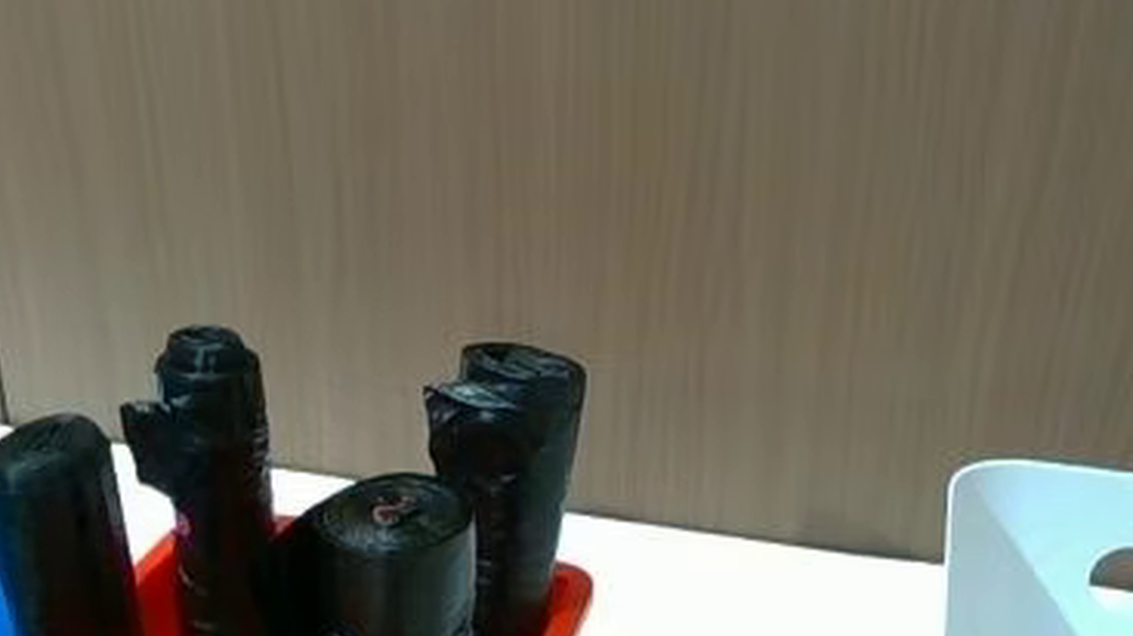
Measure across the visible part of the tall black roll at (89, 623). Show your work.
True size ≈ 3.6 cm
Endpoints: (16, 635), (135, 617)
Apparent size = √((135 - 16)² + (635 - 617)²) = 120 px
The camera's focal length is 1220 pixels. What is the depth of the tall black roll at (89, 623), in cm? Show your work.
Depth = focal length × true size / apparent size = 1220 × 3.6 / 120 = 36.6 cm
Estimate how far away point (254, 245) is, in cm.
67.0
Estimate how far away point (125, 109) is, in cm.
66.4
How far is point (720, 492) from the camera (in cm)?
63.9
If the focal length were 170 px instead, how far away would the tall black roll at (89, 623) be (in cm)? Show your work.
Depth = focal length × true size / apparent size = 170 × 3.6 / 120 = 5.1 cm
